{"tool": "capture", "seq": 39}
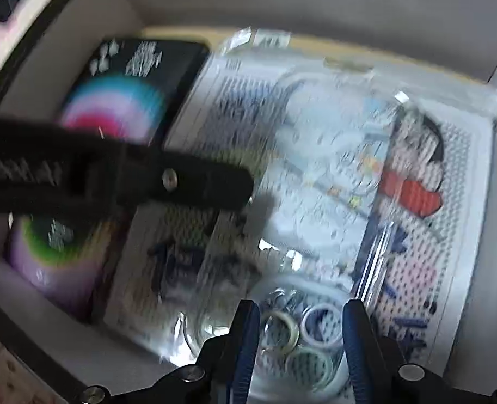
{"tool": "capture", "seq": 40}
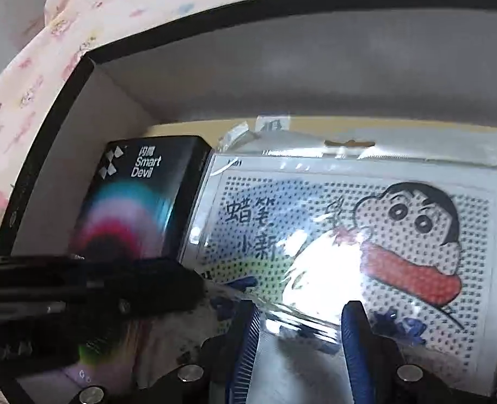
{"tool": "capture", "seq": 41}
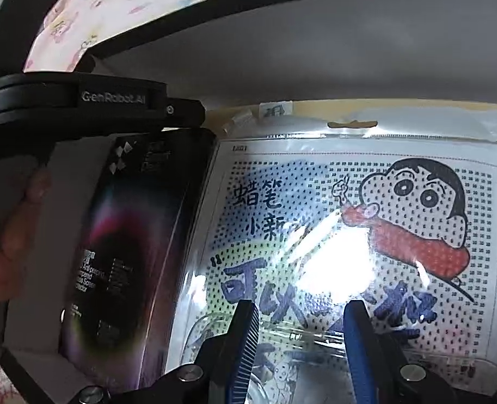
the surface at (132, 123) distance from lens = 151 mm
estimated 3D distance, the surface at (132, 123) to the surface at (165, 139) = 77 mm
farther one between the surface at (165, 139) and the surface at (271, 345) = The surface at (165, 139)
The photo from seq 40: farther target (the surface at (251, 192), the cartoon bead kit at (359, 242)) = The surface at (251, 192)
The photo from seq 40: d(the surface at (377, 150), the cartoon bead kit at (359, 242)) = 54 mm
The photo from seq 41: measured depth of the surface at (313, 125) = 191 mm
